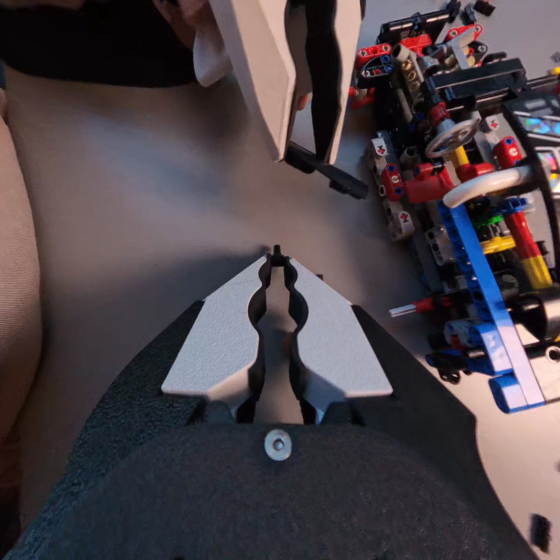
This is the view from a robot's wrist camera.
[INFO] sensor-to-surface at <43, 137> distance: 17.9 centimetres
[INFO] the surface at <456, 24> depth (from camera): 19.3 centimetres
[INFO] range to the surface at <470, 5>: 19.3 centimetres
[INFO] the surface at <527, 328> observed depth: 10.8 centimetres
[INFO] estimated 3D distance, the surface at <527, 328> to the surface at <498, 304>: 1.7 centimetres
